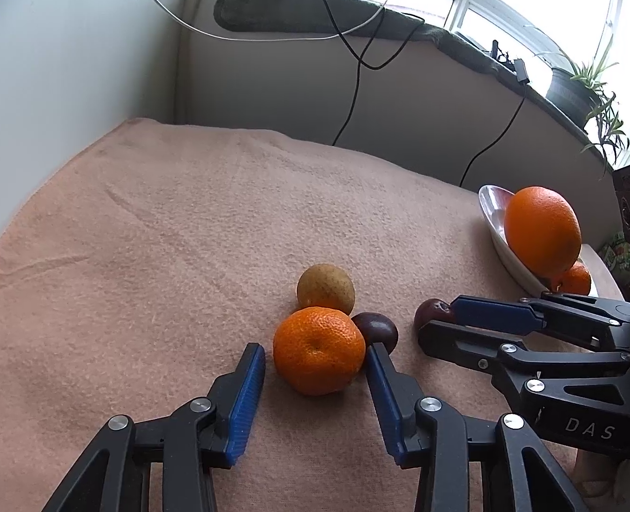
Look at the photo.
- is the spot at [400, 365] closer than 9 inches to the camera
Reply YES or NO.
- YES
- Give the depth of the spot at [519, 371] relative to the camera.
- 3.3 inches
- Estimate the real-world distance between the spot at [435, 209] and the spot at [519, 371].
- 7.6 inches
